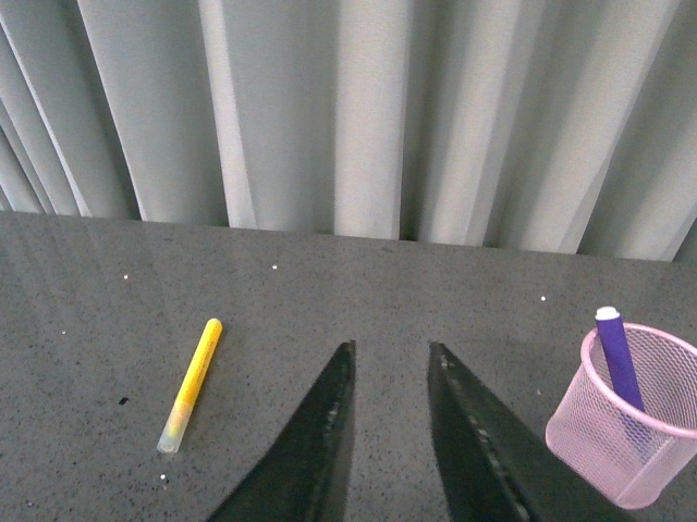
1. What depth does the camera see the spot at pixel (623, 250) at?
Seen from the camera, the spot at pixel (623, 250) lies at a depth of 57.4 cm.
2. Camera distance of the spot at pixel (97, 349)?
Measured from the camera, the spot at pixel (97, 349) is 39.8 cm away.
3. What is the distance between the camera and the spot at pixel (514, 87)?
From the viewpoint of this photo, the spot at pixel (514, 87) is 46.0 cm away.
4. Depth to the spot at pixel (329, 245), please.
The range from the camera to the spot at pixel (329, 245) is 56.2 cm.
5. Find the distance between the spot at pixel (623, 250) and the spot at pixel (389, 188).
Measured in 3D, the distance from the spot at pixel (623, 250) to the spot at pixel (389, 188) is 32.8 cm.
